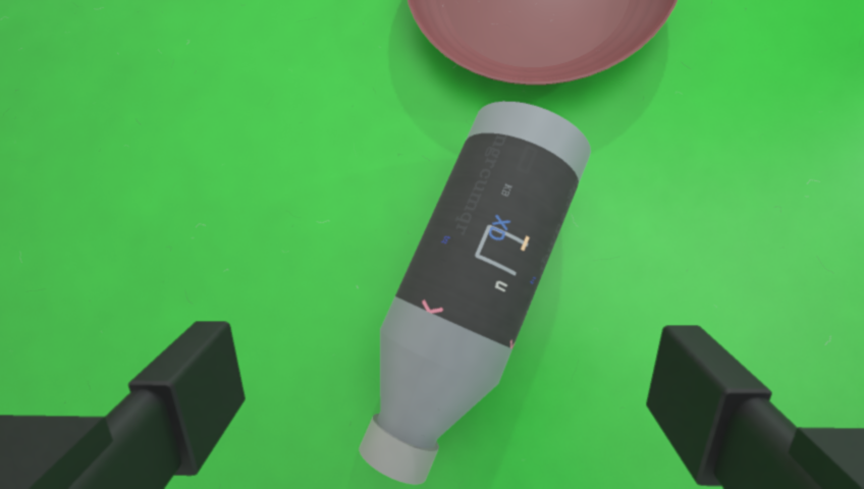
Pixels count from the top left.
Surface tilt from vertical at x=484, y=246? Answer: 87°
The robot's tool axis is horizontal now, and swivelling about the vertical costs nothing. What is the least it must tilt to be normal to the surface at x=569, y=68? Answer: 57°
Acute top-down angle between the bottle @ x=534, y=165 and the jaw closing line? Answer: 66°
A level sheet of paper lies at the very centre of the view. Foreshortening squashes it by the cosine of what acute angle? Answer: 14°
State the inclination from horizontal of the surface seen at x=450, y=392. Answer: 37°
